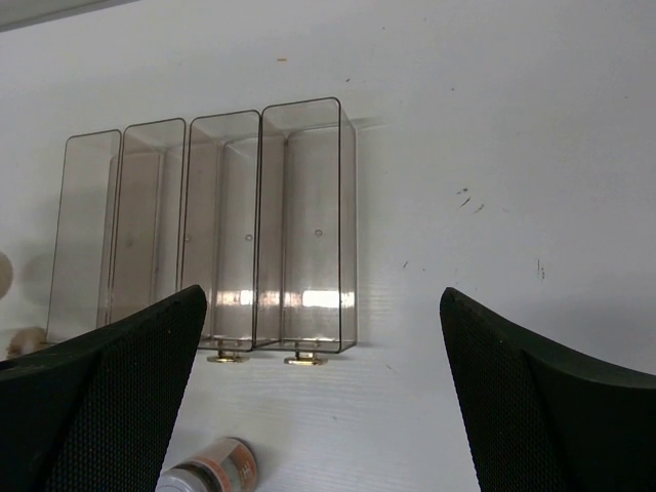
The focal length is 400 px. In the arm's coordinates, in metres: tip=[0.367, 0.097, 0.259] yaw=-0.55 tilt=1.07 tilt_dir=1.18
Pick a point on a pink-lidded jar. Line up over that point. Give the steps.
Pink-lidded jar: at (223, 466)
Spot straight below the gripper: (407, 306)
Gap right in the picture: about -0.158 m
Gap up in the picture: about -0.142 m
Picture right, in the arm's axes = (cos(yaw), sin(yaw)) = (cos(-0.55), sin(-0.55)) = (0.853, -0.523)
Picture up, in the arm's axes = (-sin(yaw), cos(yaw)) = (0.523, 0.853)
Move = gap right * picture right + gap up * picture up = -0.158 * (0.853, -0.523) + (-0.142) * (0.523, 0.853) = (-0.209, -0.038) m
Goal = tip + move = (0.367, 0.097) + (-0.209, -0.038) = (0.158, 0.059) m
Distance to move = sqrt((-0.209)^2 + (-0.038)^2) = 0.212 m
Lined up already (within 0.02 m)? 0.212 >= 0.02, so no
